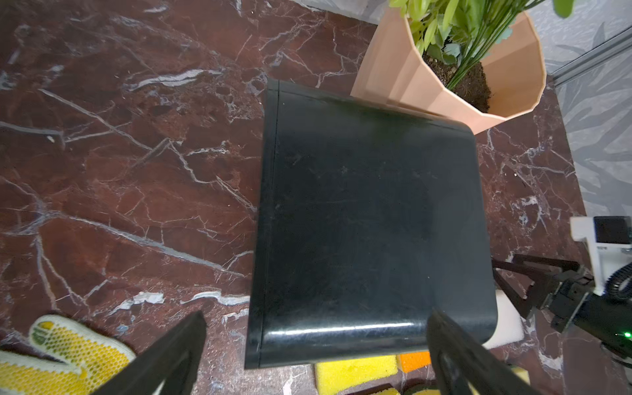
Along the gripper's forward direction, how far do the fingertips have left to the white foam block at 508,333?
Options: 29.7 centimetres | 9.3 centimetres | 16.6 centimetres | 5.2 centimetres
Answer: 16.6 centimetres
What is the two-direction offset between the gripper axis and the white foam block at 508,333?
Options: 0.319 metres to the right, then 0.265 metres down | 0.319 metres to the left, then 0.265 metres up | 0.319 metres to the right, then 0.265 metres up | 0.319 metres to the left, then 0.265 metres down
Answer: 0.319 metres to the right, then 0.265 metres down
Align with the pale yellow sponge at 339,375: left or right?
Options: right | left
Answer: right
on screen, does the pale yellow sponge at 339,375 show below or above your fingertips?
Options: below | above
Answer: below
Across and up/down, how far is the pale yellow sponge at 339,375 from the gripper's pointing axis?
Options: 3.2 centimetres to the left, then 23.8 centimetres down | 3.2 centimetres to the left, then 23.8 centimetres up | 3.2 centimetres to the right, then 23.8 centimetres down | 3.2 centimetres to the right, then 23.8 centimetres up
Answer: 3.2 centimetres to the right, then 23.8 centimetres down
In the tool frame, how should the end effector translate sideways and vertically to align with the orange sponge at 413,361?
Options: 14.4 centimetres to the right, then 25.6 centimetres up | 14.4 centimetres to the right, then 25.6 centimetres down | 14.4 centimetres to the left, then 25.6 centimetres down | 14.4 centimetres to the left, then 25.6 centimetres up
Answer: 14.4 centimetres to the right, then 25.6 centimetres down
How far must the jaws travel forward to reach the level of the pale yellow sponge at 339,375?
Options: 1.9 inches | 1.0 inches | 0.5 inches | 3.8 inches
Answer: 3.8 inches
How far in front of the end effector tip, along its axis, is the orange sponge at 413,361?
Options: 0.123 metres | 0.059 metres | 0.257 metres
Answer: 0.123 metres
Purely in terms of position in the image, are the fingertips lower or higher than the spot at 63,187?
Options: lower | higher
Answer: lower
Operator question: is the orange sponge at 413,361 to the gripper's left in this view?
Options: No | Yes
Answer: No
